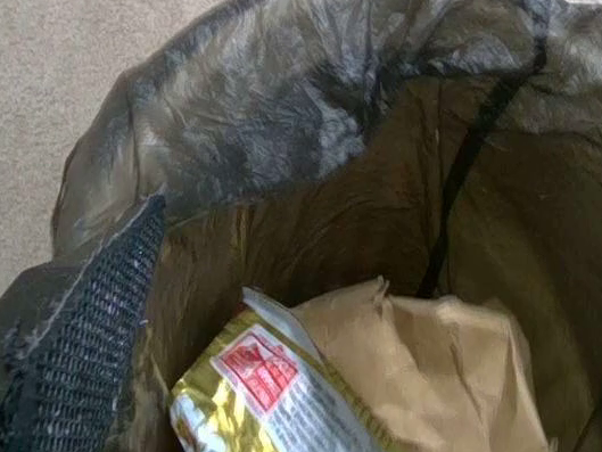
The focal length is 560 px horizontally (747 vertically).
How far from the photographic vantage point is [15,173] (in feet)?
1.47

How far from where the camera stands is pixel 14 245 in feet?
1.41

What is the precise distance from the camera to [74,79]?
19.00 inches

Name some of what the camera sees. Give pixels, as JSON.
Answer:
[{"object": "yellow snack wrapper", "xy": [299, 440]}, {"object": "brown paper scrap", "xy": [447, 381]}, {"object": "crinkled black bag", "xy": [277, 74]}]

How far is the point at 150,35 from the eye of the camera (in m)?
0.51

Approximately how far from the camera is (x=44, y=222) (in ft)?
1.44

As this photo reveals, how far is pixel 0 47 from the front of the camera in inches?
18.96
